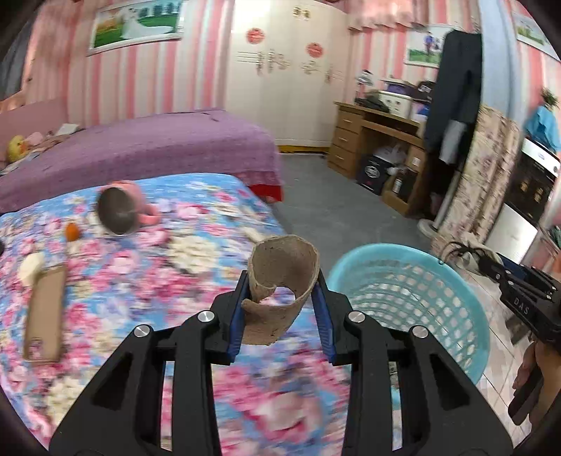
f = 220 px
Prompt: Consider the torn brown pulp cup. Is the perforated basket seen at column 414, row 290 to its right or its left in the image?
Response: Right

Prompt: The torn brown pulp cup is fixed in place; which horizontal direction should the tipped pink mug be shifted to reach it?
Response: Right

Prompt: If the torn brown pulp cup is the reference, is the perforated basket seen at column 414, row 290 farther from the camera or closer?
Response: Farther

